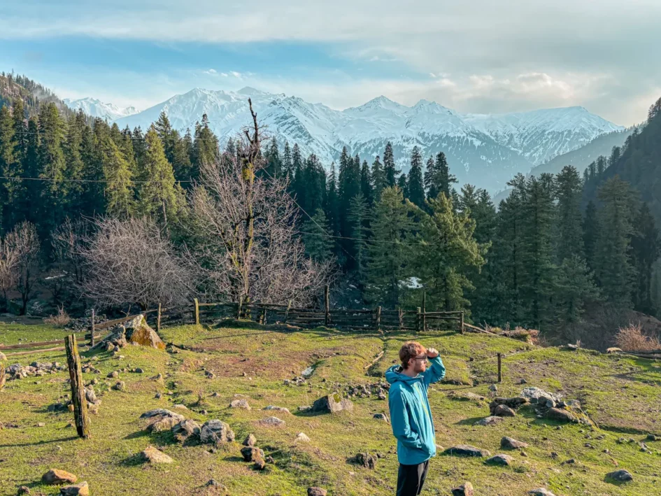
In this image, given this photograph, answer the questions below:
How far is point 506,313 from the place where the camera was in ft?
141

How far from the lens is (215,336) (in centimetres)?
2274

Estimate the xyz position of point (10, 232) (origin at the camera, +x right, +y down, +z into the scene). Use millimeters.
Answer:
(-36435, -1754, 54014)

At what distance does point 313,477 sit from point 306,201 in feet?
231

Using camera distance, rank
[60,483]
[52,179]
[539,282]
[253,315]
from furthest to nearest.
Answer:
[52,179] > [539,282] > [253,315] > [60,483]

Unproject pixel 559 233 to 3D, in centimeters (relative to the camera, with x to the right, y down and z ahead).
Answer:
(2808, -180, 5734)

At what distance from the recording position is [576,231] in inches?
2290

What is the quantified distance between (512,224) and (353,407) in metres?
38.4

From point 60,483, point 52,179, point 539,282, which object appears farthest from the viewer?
point 52,179

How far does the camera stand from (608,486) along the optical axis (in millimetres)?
8171

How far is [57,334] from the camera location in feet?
108

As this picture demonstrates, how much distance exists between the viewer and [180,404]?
11.8 meters

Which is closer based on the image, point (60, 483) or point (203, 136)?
point (60, 483)

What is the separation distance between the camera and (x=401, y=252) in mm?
47140

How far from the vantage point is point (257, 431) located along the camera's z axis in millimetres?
9525

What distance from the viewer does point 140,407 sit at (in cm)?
1133

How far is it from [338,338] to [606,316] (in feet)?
135

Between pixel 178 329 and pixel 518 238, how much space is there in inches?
1308

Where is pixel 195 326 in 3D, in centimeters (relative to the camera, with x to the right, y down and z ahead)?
(-697, 405, 2438)

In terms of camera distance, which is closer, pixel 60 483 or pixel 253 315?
pixel 60 483

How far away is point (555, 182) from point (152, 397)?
61.1m

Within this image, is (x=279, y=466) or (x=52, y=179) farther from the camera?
(x=52, y=179)

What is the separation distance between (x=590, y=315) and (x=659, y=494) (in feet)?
168
